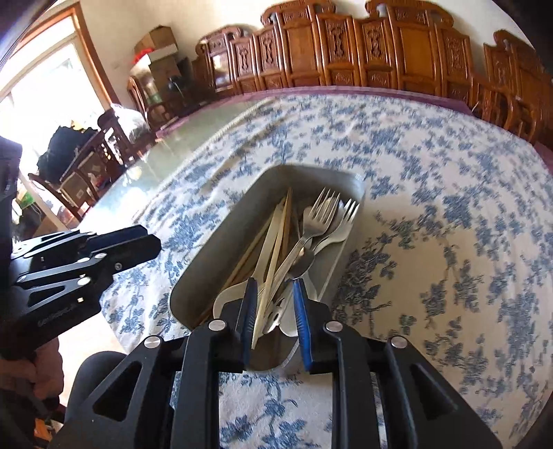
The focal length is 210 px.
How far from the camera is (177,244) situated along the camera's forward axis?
290 mm

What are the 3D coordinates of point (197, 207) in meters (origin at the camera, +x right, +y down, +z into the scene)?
(-0.127, -0.043, 0.333)

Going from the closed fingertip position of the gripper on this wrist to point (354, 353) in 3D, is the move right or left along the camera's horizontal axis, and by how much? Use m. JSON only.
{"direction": "right", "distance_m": 0.027}

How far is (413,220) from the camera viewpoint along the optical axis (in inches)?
8.49

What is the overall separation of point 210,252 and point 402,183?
263mm

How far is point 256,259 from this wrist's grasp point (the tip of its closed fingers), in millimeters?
111

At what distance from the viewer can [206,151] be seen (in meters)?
0.478

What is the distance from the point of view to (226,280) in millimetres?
225

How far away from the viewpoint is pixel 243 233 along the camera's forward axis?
0.241 meters

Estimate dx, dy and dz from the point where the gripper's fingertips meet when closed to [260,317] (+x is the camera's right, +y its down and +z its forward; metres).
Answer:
(-0.014, 0.035, 0.041)

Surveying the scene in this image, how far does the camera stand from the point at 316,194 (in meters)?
0.259

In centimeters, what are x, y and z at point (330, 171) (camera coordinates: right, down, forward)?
(6.2, -7.0, 22.6)

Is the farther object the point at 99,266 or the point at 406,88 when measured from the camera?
the point at 406,88

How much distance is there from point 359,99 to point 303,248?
53.8 centimetres

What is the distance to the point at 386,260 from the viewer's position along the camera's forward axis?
0.196 m

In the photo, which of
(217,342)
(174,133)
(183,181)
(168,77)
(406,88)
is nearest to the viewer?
(217,342)

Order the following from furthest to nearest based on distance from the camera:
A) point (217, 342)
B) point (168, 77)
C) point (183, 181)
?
point (168, 77)
point (183, 181)
point (217, 342)

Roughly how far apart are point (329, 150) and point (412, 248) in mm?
227

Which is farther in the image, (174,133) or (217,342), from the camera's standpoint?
(174,133)

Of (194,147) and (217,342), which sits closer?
(217,342)

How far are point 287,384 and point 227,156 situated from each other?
41.9cm

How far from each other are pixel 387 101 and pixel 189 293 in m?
0.652

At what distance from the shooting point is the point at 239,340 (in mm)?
74

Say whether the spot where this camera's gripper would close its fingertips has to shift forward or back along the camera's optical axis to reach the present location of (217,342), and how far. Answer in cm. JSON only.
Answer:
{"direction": "back", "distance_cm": 5.9}

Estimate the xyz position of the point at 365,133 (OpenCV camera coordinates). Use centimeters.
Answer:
(17.7, -19.6, 36.1)

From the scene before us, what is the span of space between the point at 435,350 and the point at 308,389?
0.116 m

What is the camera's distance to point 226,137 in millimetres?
508
